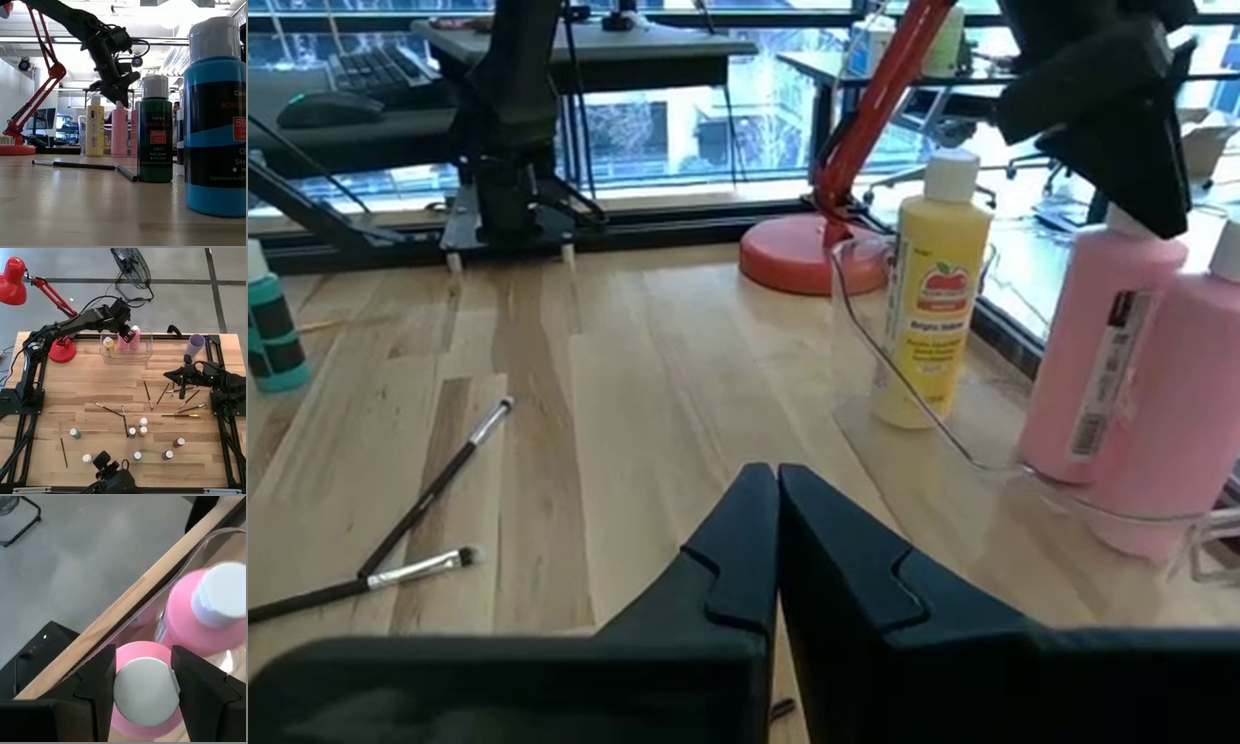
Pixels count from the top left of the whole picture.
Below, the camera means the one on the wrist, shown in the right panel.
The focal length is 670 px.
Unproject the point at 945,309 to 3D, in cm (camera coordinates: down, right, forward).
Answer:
(-3.5, 11.2, 37.8)

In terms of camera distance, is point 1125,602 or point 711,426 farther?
point 711,426

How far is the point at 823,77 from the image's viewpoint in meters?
2.39

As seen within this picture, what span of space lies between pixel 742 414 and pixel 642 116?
323.0 centimetres

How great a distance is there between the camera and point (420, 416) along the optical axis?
0.42 meters

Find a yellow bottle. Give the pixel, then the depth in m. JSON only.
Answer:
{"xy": [937, 290], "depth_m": 0.373}

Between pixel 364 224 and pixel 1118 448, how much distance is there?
0.68m

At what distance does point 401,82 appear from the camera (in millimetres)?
953

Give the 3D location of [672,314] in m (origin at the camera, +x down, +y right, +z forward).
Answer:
(-0.047, -0.060, 0.558)

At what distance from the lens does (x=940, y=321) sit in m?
0.38

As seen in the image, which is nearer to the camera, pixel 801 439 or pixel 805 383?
pixel 801 439

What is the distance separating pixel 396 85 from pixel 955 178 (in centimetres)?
89.5

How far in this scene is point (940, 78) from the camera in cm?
235.2

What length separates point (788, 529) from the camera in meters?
0.08

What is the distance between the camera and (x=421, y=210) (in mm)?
735

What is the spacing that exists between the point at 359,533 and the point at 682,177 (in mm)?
3355

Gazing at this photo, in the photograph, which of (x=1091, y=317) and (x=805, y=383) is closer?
(x=1091, y=317)

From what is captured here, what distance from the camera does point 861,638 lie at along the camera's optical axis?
0.06m
